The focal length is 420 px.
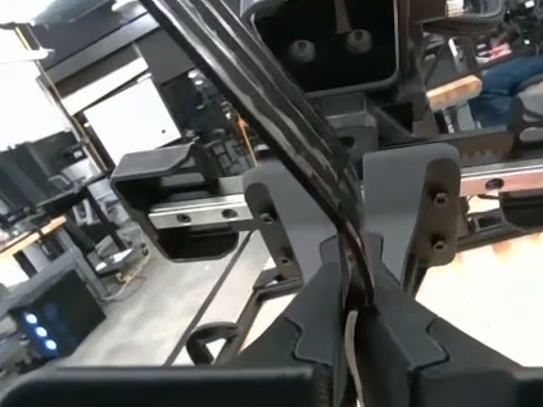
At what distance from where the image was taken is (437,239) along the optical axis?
0.476 ft

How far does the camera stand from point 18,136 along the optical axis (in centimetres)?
420.8

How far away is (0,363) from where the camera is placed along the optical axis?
3197mm

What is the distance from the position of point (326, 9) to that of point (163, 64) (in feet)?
16.637

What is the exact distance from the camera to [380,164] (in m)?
0.129

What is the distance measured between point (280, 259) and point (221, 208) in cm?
3.1

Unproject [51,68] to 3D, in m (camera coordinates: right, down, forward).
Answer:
(-2.422, -1.496, 4.833)

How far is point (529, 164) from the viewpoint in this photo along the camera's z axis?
138mm

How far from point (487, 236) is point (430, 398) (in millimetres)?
638

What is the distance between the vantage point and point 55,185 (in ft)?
12.885

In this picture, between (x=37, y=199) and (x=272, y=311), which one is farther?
(x=37, y=199)

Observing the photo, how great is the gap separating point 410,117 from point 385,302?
0.094 meters

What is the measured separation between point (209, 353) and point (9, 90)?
4590mm

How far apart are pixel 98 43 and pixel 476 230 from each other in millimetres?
5045

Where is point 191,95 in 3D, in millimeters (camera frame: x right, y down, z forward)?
(-825, -1135, 4481)

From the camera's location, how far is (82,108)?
4875 millimetres

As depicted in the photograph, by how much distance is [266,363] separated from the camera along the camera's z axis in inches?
2.30

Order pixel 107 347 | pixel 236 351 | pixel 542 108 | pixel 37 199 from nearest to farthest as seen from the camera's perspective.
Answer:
pixel 542 108 → pixel 236 351 → pixel 107 347 → pixel 37 199

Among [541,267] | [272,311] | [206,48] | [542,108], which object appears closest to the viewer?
[206,48]

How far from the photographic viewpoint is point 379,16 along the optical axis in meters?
0.130

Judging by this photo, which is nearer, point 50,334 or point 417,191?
point 417,191

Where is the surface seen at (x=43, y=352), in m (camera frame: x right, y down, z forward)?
(-1.652, 1.084, 3.131)
